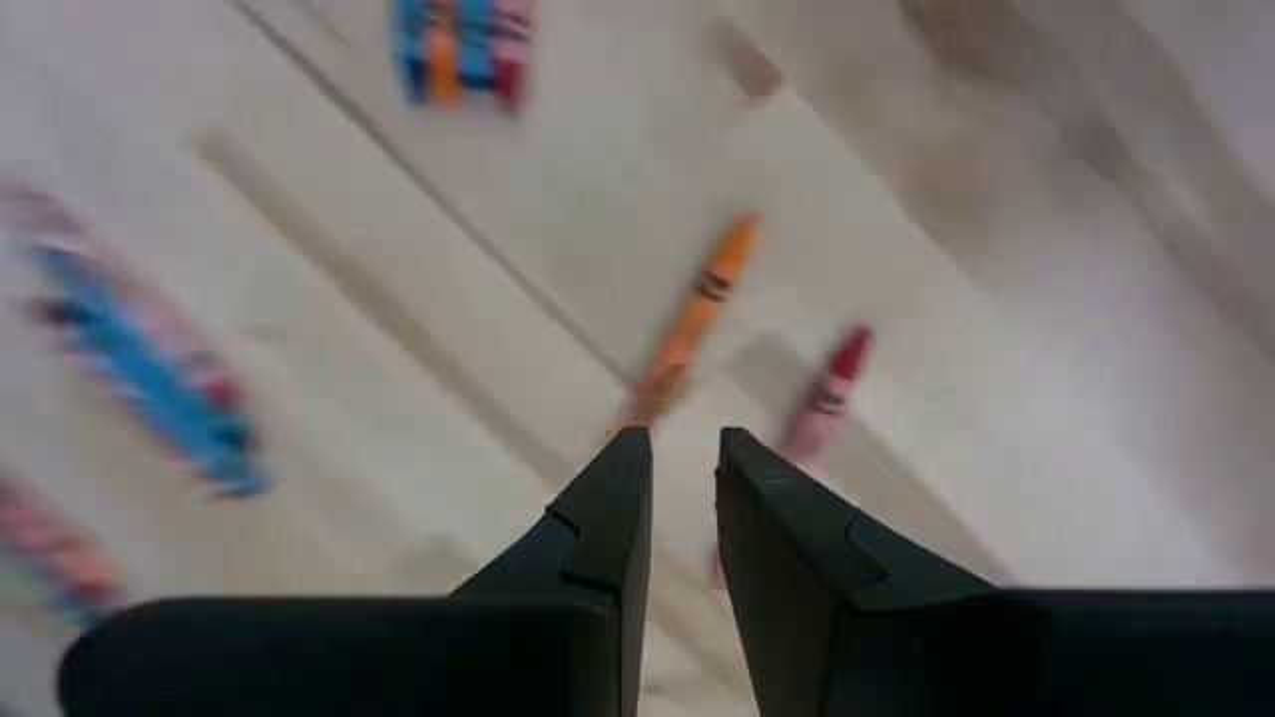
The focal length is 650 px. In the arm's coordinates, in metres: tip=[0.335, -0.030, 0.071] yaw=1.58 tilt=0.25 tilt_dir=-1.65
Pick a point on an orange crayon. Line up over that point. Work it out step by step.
Orange crayon: at (728, 261)
Going straight down, the gripper lands at: (740, 334)
Error right in the image ≈ -0.005 m
Error up in the image ≈ 0.021 m
Image right, in the arm's axes = (cos(yaw), sin(yaw)) = (cos(1.58), sin(1.58)) = (-0.009, 1.000)
Image up, in the arm's axes = (-sin(yaw), cos(yaw)) = (-1.000, -0.009)
Move = error right * image right + error up * image up = -0.005 * (-0.009, 1.000) + 0.021 * (-1.000, -0.009) = (-0.021, -0.005) m
New position = tip + move = (0.335, -0.030) + (-0.021, -0.005) = (0.314, -0.035) m
Length of the move = sqrt((-0.021)^2 + (-0.005)^2) = 0.022 m
Lined up to begin with (within 0.02 m)? 0.022 >= 0.02, so no
